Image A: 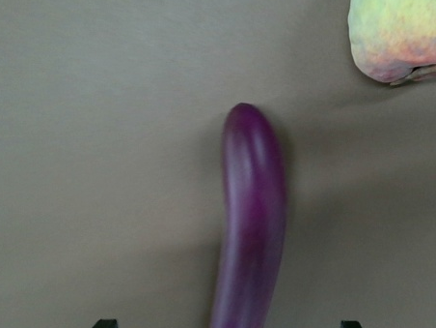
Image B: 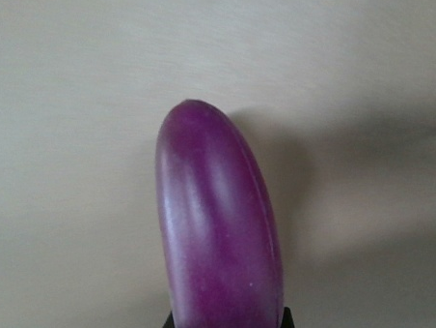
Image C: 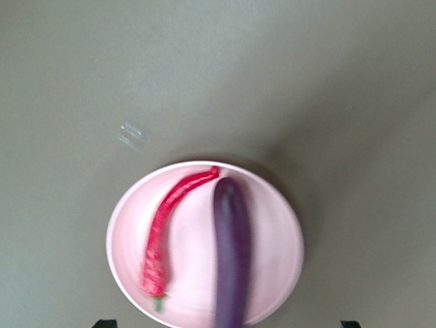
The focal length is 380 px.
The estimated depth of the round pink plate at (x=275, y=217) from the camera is 0.375 m.
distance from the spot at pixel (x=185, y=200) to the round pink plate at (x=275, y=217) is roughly 0.093 m
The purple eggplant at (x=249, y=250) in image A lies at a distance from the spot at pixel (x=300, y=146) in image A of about 0.079 m.
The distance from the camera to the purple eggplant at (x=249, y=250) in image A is 0.235 m.
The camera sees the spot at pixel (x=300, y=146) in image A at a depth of 0.253 m.
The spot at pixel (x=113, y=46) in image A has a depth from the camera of 0.250 m.
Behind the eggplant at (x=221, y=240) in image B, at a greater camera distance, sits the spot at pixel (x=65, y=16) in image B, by 0.067 m.
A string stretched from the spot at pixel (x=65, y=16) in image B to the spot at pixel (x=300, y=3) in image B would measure 0.099 m.
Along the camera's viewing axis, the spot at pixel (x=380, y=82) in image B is 0.142 m out.
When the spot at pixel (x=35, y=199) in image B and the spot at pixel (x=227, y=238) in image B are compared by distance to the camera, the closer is the spot at pixel (x=227, y=238) in image B.
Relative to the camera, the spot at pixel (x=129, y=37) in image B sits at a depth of 0.164 m.
